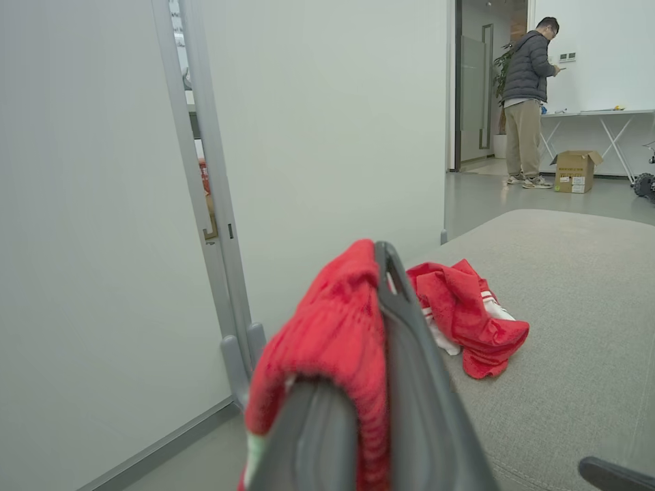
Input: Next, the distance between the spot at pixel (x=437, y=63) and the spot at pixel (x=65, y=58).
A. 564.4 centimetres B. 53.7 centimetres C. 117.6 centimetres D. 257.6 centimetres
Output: C.
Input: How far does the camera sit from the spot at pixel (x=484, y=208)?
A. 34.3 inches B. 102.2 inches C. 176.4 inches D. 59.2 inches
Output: B.
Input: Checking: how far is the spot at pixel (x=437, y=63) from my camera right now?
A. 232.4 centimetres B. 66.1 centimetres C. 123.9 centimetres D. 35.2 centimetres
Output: C.
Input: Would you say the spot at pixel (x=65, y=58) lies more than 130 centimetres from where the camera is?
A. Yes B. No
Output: B.
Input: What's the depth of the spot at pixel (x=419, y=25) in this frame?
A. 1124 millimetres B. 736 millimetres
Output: A.
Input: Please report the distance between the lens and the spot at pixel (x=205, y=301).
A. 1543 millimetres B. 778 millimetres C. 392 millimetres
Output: B.
